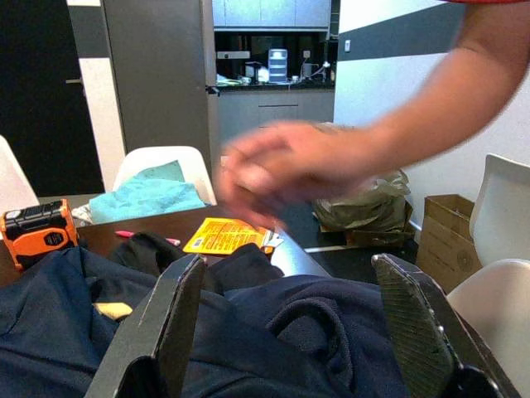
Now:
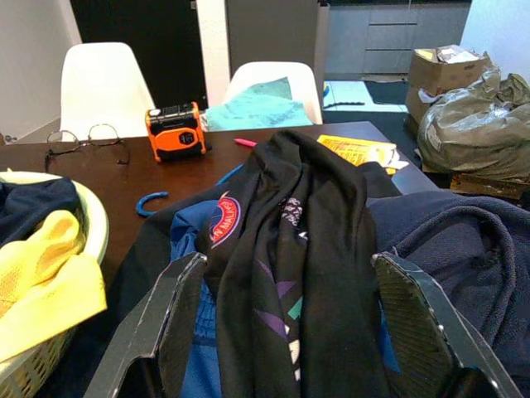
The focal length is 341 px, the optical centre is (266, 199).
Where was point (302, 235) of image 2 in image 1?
hidden
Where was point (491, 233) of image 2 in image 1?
[328, 322]
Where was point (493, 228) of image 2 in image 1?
[329, 318]
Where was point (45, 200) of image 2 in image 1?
out of view
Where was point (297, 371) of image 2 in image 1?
out of view
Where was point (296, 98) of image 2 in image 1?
[187, 179]
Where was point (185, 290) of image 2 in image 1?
on the gripper
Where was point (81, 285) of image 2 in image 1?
out of view
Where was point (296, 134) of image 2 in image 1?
[152, 237]
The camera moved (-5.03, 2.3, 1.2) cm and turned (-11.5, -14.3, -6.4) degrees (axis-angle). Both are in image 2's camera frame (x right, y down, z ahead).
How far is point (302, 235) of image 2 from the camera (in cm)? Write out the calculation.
Same point in image 1: hidden, so can't triangulate
Depth: about 23.9 cm
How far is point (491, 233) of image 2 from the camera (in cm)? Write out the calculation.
Same point in image 1: (328, 322)
Lens distortion: small
Corrected for the turn = (328, 322) rotated by (11.5, 14.3, 6.4) degrees = (405, 266)
Disparity in x = 405 - 491 = -86 px
Pixels from centre = 405 - 266 = 139 px
Depth = (focal length * move right - pixels from centre * move ahead) / disparity = (341 * (-5.03) - 139 * 1.2) / (-86) = (-1715.23 - 166.8) / (-86) = -1882.03 / (-86) = 21.9 cm
